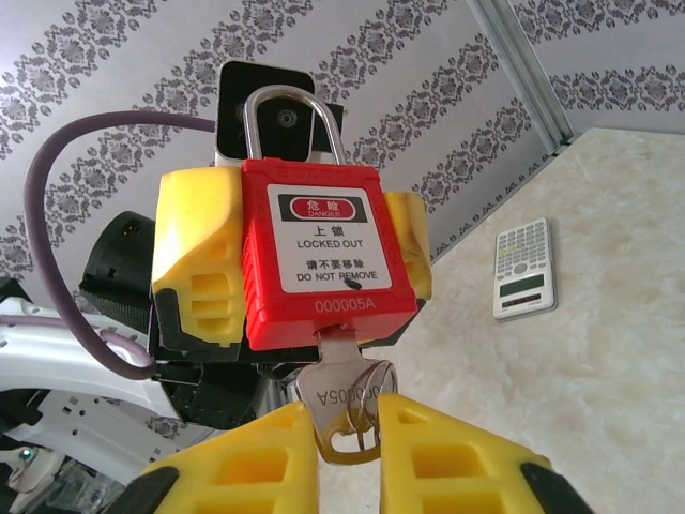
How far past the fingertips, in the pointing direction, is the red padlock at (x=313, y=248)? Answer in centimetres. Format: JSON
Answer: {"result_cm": 2.3}
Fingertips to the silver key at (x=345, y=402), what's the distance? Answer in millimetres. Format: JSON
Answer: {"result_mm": 4}
